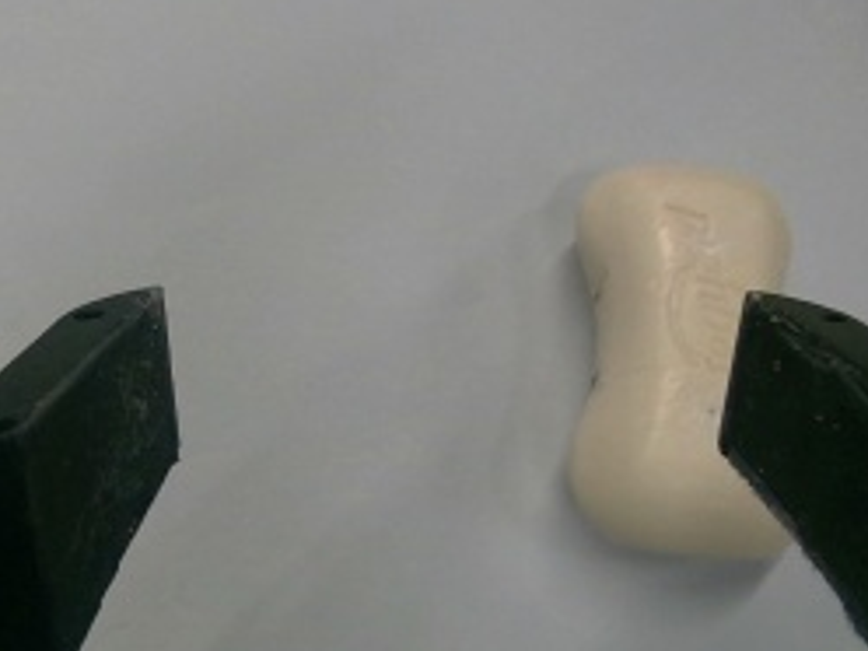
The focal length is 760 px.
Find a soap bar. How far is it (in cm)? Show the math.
Position in the image: (684, 232)
Edges: (678, 551), (682, 169)
Size in pixels = √((682 − 678)² + (551 − 169)²) = 382 px
Actual size ≈ 8.6 cm
Depth = focal length × actual size / size in pixels = 760 × 8.6 / 382 = 17.1 cm
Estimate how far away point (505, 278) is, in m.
0.199
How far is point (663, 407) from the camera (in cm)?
15.6
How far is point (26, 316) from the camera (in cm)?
18.9
